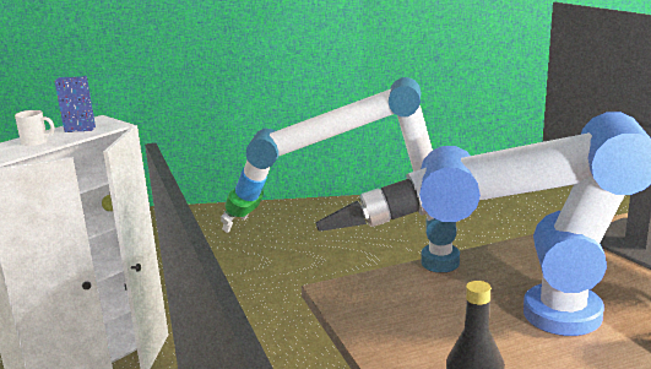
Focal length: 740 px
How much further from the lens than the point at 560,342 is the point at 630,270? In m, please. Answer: About 0.23 m further away.
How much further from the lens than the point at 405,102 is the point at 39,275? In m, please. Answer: About 0.76 m further away.
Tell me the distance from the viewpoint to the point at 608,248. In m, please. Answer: That's 1.63 m.
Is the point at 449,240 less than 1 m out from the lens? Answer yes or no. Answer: No
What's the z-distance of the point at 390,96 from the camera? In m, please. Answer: The depth is 1.45 m.
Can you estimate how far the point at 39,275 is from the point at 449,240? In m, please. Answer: They're about 1.30 m apart.
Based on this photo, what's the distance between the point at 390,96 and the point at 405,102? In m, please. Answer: roughly 0.03 m
